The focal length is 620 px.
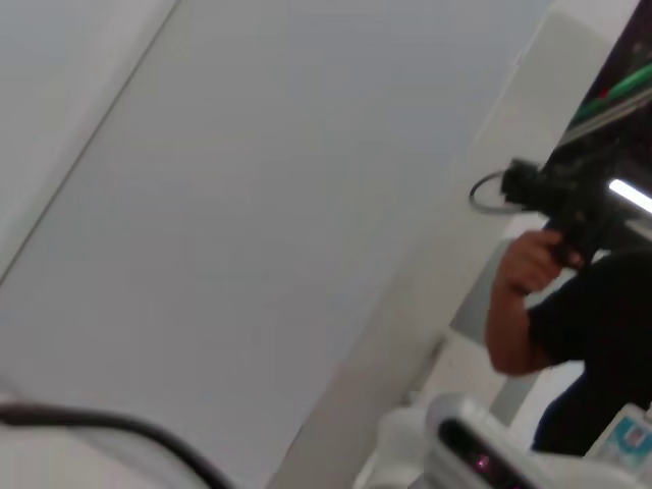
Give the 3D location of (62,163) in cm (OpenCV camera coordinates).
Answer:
(-29.1, -9.5, 71.1)

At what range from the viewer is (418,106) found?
721 millimetres

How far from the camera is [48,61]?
1.888 ft

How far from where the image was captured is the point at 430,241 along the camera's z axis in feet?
5.032

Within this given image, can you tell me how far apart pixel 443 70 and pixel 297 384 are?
39.9cm

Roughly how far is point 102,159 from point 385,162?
0.327 meters

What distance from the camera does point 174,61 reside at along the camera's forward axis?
2.383 ft

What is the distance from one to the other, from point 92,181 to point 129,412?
0.877 feet

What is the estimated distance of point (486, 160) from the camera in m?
1.558

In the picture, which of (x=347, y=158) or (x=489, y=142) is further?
(x=489, y=142)

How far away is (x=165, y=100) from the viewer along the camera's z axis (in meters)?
0.724

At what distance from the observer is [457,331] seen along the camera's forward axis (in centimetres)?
163.0

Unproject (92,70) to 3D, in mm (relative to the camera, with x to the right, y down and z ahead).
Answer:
(-239, -186, 660)

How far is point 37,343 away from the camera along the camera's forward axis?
28.07 inches

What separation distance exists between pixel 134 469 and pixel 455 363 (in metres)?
1.054

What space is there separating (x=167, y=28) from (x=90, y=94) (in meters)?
0.123

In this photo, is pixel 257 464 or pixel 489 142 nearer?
pixel 257 464

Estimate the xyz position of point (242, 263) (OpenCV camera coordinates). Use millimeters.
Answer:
(-88, 19, 715)

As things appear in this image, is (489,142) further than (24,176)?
Yes

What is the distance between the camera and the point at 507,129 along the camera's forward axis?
156.0 centimetres

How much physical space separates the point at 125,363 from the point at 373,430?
0.984 m
